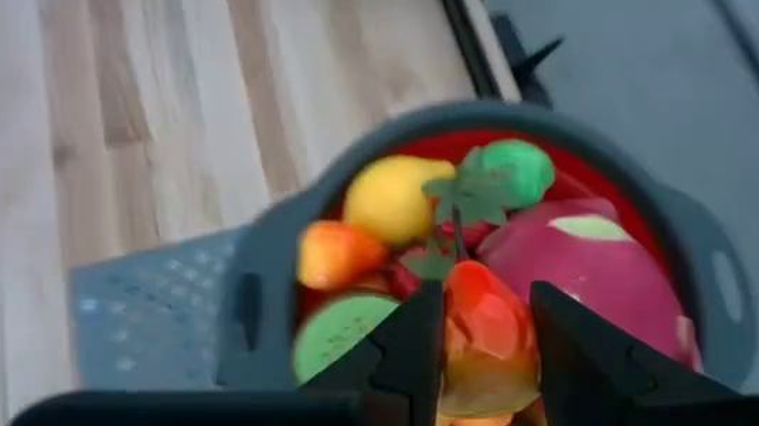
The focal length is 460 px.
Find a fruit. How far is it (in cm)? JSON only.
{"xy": [388, 207], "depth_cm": 20.6}
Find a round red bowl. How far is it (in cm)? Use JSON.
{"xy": [435, 133], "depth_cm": 23.3}
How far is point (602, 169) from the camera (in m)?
0.241
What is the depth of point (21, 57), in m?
0.438
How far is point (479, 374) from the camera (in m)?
0.093
